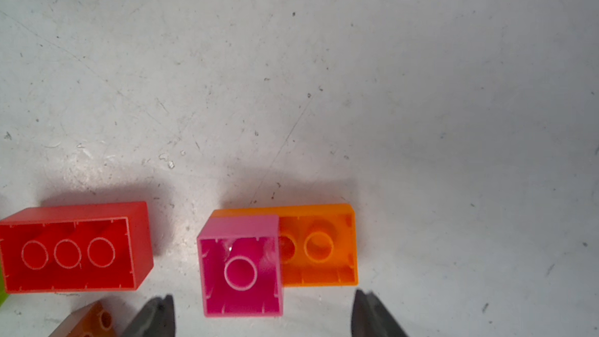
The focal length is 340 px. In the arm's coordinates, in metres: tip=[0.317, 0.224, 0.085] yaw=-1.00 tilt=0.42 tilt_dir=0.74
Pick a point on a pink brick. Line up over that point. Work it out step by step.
Pink brick: pixel (237, 241)
Spot straight below the gripper: (270, 255)
Offset right in the image ≈ -0.014 m
Offset up in the image ≈ 0.003 m
Image right, in the arm's axes = (cos(yaw), sin(yaw)) = (cos(-1.00), sin(-1.00)) = (0.540, -0.841)
Image up, in the arm's axes = (-sin(yaw), cos(yaw)) = (0.841, 0.540)
Move = offset right × image right + offset up × image up = -0.014 × (0.540, -0.841) + 0.003 × (0.841, 0.540) = (-0.005, 0.013) m
New position = tip + move = (0.317, 0.224) + (-0.005, 0.013) = (0.312, 0.237) m
Distance to move = √((-0.005)² + 0.013²) = 0.014 m
Already lined up (within 0.02 m)? 0.014 < 0.02, so yes
